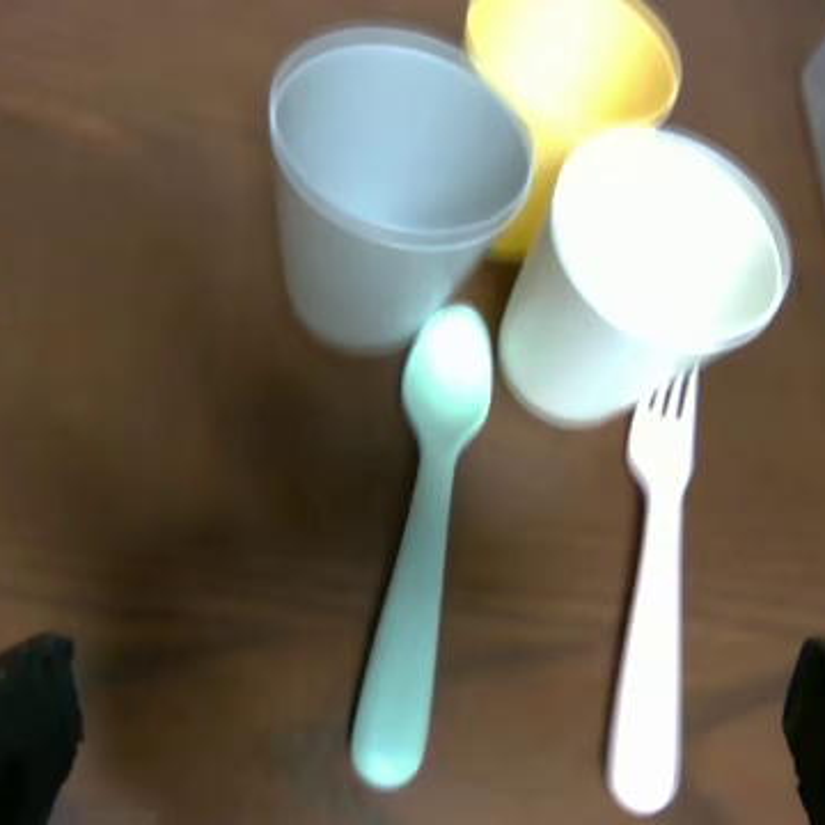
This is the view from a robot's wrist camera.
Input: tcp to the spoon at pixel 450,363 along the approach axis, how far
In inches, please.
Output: Approx. 7.1 inches
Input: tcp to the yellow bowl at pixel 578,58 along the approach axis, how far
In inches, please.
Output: Approx. 9.3 inches
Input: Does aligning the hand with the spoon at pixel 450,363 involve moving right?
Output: Yes
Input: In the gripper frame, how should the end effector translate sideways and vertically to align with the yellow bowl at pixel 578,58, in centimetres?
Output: 5.9 centimetres to the right / 6.9 centimetres up
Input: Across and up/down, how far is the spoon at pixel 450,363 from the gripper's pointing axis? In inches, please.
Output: 0.4 inches to the right / 1.2 inches down
